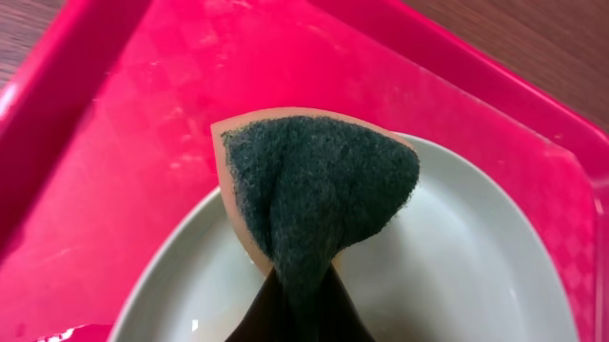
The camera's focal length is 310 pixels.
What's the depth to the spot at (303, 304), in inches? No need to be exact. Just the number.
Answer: 3
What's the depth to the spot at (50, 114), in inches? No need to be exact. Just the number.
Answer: 4
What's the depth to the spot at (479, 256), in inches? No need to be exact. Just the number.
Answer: 6
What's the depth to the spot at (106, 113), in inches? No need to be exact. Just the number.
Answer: 4
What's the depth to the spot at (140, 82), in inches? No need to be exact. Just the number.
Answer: 4
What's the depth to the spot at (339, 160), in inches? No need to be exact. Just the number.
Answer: 3
